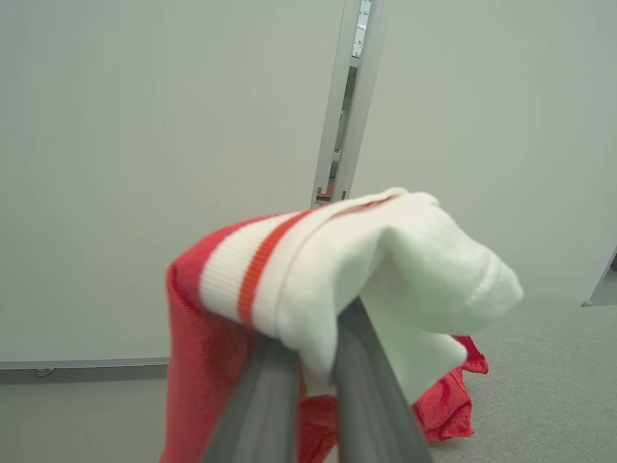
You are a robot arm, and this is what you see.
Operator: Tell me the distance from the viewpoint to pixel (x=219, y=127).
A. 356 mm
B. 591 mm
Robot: B
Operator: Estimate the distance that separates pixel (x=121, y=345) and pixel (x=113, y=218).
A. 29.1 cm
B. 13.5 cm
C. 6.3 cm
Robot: A
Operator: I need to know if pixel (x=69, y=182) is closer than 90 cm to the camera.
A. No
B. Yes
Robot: B
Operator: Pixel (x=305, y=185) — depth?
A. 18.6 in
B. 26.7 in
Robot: B
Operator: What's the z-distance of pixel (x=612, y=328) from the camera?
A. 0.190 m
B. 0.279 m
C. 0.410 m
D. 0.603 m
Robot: D
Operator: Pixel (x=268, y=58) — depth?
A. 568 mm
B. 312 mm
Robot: A
